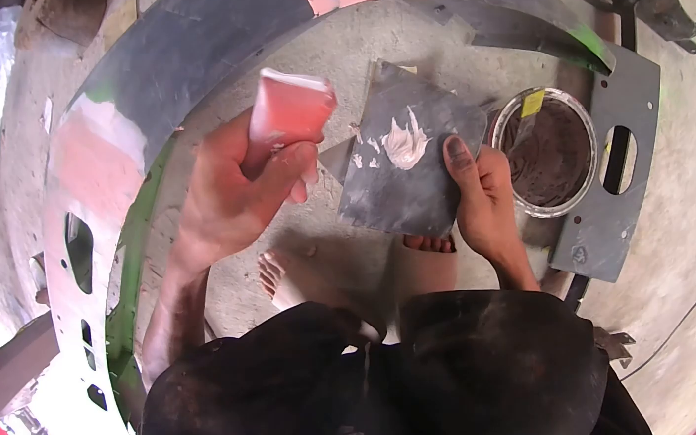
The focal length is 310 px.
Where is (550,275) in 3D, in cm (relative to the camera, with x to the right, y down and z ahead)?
(43.3, 13.0, 54.5)

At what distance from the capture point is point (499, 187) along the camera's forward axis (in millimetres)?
218

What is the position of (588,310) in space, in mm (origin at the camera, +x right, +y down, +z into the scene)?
(591, 240, 559)

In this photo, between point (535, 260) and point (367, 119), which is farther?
point (535, 260)

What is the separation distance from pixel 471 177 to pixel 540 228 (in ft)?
1.394

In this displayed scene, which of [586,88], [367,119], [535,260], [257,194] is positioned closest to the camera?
[257,194]

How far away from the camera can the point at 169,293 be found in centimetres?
22.0

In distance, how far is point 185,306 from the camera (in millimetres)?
241

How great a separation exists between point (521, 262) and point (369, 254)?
35.3 cm

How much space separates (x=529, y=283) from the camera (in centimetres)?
25.8

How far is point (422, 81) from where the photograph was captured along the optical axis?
0.720ft

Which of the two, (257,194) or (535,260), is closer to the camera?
(257,194)

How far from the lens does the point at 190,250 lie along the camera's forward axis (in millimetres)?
199

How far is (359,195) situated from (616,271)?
532mm

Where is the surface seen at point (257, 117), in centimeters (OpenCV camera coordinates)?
(-5.7, -6.2, 17.9)

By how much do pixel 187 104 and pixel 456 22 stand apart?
18.72 inches

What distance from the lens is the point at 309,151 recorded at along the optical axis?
0.206 meters

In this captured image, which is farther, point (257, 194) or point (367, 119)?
point (367, 119)

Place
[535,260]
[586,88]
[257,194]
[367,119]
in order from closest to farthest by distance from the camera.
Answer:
[257,194], [367,119], [586,88], [535,260]

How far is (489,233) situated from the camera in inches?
8.80

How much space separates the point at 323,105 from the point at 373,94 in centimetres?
7.2

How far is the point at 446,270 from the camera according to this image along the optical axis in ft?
1.769

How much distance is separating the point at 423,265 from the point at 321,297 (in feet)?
0.664
